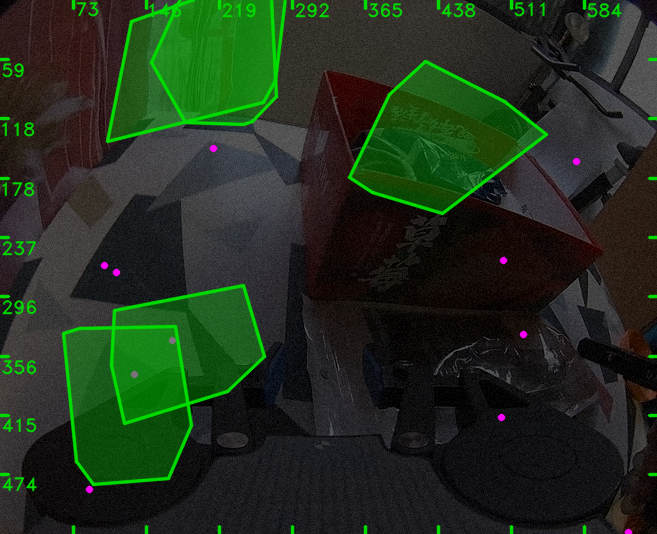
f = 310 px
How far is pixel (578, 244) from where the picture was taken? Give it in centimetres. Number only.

21.8

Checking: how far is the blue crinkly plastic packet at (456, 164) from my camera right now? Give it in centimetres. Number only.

28.4

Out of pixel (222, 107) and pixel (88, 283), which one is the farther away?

pixel (222, 107)

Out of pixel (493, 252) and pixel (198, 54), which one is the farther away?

pixel (198, 54)

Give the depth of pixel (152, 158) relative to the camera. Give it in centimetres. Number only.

32.5

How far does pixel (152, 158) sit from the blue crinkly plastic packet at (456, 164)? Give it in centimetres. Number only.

35.8

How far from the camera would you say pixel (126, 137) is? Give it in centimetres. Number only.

34.4

